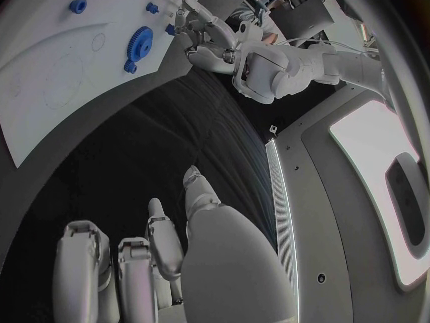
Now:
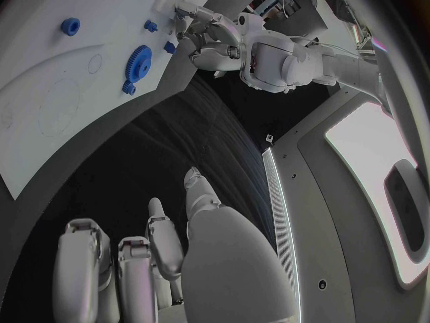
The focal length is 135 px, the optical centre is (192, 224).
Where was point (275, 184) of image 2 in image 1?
[277, 175]
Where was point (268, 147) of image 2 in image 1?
[271, 138]
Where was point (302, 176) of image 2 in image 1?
[305, 168]
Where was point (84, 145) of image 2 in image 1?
[85, 121]
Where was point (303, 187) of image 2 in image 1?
[305, 180]
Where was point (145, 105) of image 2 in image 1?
[147, 86]
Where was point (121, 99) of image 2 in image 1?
[122, 78]
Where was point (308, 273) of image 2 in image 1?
[307, 266]
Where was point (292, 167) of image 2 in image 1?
[295, 159]
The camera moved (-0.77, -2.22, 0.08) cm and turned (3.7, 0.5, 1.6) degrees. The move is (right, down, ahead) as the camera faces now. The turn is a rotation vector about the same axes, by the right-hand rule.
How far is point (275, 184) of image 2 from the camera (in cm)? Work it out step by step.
In image 1: (277, 175)
Lens distortion: too large to triangulate
Depth: about 212.7 cm
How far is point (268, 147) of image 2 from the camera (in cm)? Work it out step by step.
In image 1: (271, 138)
Lens distortion: too large to triangulate
Depth: about 299.2 cm
